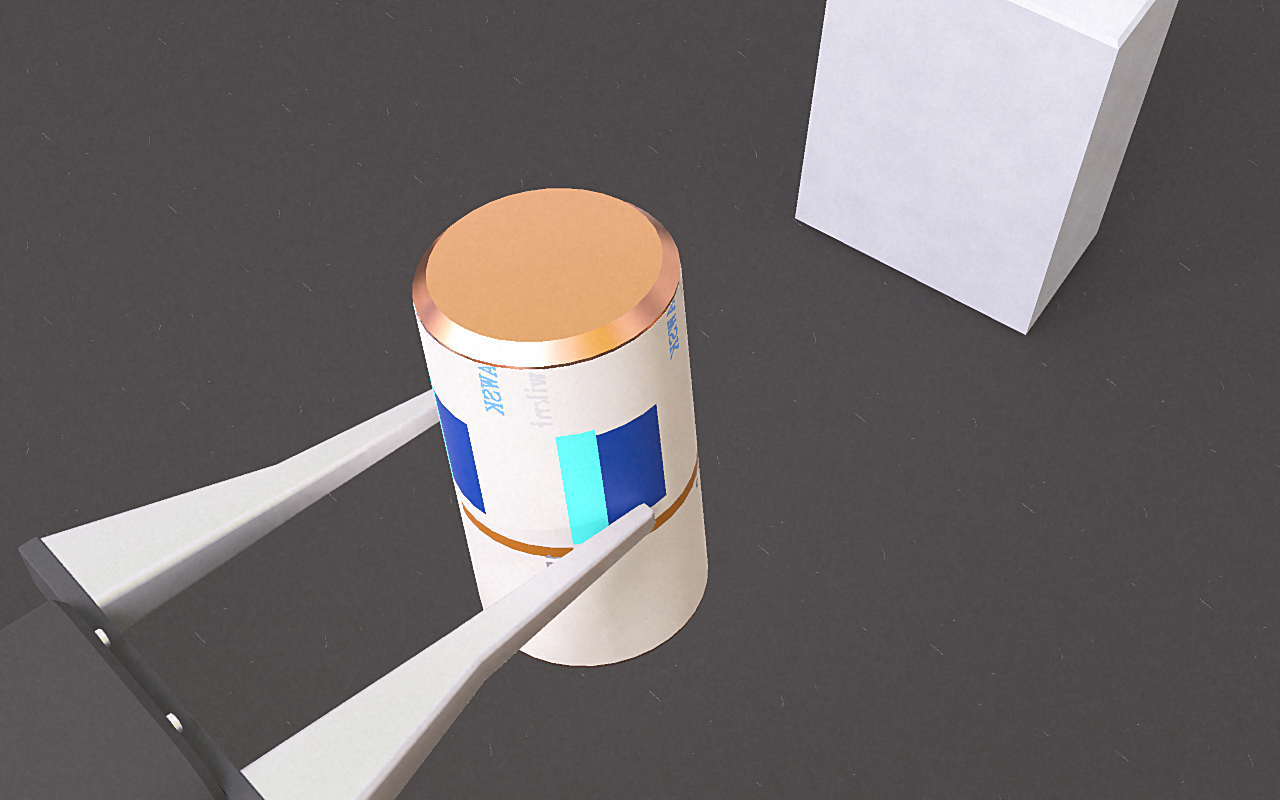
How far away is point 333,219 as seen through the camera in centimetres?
166.5

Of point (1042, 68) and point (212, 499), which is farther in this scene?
point (1042, 68)

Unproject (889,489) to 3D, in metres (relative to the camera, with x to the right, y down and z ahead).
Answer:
(0.207, 0.074, 1.509)

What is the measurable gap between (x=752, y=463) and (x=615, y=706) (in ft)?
0.82

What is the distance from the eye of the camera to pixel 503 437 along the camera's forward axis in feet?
1.45

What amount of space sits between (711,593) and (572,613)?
969 millimetres

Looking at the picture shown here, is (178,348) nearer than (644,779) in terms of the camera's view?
No

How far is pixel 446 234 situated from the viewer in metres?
0.45

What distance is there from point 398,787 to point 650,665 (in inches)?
39.48

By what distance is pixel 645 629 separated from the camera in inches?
19.51

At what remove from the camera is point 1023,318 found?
159.0 centimetres

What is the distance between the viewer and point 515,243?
1.471 feet

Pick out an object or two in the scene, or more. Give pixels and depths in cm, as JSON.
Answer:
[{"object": "can", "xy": [568, 409], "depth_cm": 43.2}]

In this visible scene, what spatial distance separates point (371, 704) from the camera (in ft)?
1.38

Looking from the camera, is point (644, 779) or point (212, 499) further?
point (644, 779)

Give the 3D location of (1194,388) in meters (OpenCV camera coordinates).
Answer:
(0.481, -0.010, 1.579)

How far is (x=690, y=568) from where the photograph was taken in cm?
49.8

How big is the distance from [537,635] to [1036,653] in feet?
3.27
